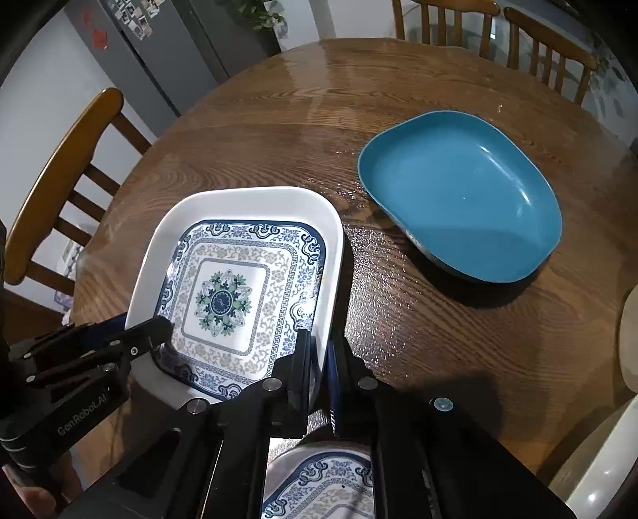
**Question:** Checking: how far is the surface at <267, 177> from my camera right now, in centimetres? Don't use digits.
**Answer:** Eighteen centimetres.

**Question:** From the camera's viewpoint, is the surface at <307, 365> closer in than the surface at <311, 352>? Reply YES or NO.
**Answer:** YES.

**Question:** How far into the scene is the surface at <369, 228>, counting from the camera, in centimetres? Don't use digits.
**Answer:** Fifteen centimetres.

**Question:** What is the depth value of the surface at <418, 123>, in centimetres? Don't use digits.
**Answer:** Fourteen centimetres.

